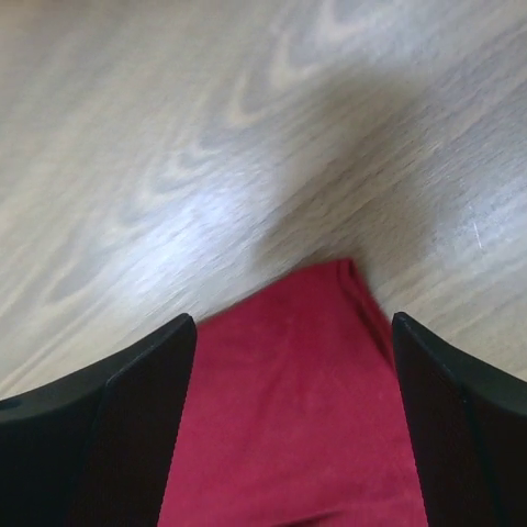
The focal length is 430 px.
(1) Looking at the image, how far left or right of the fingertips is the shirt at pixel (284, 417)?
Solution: Left by 0.5 centimeters
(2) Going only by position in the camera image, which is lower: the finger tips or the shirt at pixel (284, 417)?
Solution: The shirt at pixel (284, 417)
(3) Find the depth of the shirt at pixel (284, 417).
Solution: 20.2 centimeters
